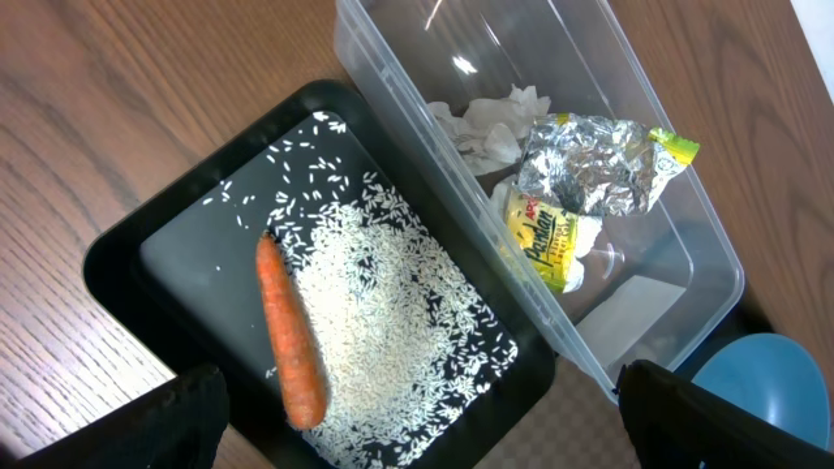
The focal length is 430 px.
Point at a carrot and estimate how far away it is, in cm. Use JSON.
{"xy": [289, 335], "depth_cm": 27.2}
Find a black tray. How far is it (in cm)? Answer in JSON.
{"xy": [143, 248], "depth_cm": 26.5}
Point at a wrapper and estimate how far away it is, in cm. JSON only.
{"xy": [554, 241], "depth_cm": 30.9}
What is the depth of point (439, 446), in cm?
33.2
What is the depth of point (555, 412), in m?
0.363
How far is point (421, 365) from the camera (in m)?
0.323
